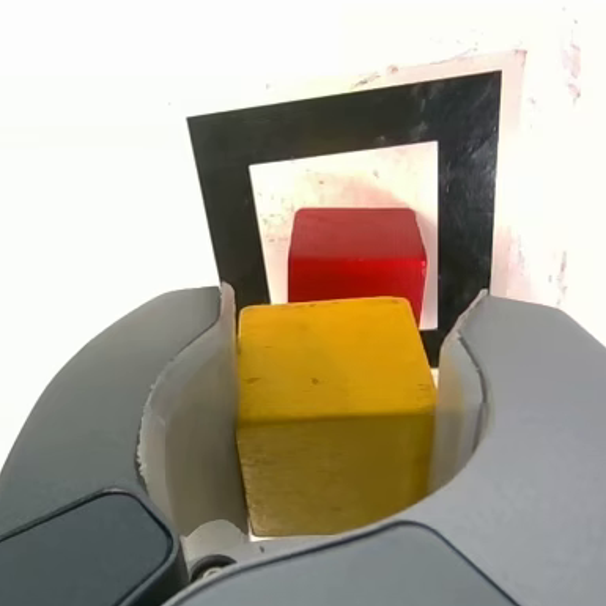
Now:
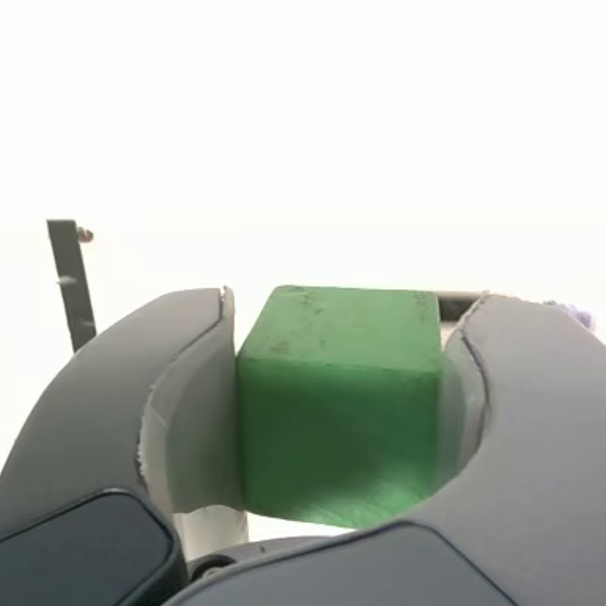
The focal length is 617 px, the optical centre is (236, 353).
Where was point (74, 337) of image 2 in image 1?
out of view
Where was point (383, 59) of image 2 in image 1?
out of view
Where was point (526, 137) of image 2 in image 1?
out of view
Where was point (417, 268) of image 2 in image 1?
[199, 62]
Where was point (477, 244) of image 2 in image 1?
out of view
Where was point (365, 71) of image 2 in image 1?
out of view
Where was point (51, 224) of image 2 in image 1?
out of view
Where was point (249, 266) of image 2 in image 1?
out of view
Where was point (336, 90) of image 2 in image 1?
out of view
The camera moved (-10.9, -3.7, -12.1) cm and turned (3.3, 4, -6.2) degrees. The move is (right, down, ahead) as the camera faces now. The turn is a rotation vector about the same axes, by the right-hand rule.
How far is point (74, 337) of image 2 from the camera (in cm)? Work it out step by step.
Same point in image 1: out of view, so can't triangulate
Depth: about 36.4 cm
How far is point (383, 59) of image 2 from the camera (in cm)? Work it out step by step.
Same point in image 1: out of view, so can't triangulate
Depth: about 27.1 cm
